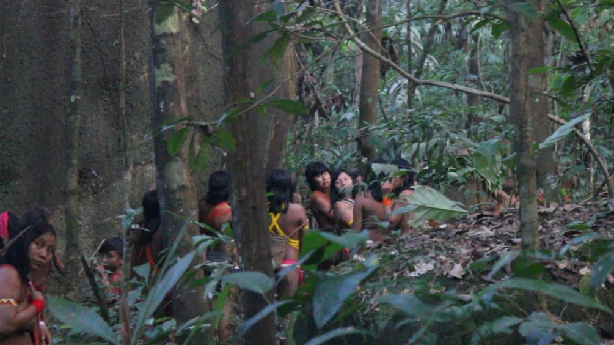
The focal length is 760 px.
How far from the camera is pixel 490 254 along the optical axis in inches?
145

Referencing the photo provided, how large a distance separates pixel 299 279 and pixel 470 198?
1396mm

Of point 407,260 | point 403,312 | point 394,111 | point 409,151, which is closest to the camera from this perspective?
point 403,312

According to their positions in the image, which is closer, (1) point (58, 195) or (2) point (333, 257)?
(2) point (333, 257)

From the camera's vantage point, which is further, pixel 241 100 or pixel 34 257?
pixel 34 257

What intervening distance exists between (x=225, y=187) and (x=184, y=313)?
1.98 metres

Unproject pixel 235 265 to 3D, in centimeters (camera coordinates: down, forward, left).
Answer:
(41, 342, 32)

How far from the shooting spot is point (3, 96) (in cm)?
759

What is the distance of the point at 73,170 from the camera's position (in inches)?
259

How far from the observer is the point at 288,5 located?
690 cm

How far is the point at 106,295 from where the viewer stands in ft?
17.3

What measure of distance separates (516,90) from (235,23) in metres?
1.12

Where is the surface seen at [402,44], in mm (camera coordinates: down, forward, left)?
(-2115, 12556, -1586)

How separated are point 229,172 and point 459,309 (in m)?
0.83

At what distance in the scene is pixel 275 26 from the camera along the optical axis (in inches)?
112

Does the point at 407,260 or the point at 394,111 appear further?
the point at 394,111

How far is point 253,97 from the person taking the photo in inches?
91.2

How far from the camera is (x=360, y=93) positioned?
943 cm

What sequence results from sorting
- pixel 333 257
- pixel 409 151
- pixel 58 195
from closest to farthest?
1. pixel 333 257
2. pixel 409 151
3. pixel 58 195

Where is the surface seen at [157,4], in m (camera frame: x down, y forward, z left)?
(-1.09, 4.99, 0.97)

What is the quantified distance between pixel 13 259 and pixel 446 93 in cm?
980

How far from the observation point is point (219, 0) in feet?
7.59

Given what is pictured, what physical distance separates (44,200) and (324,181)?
2.81m
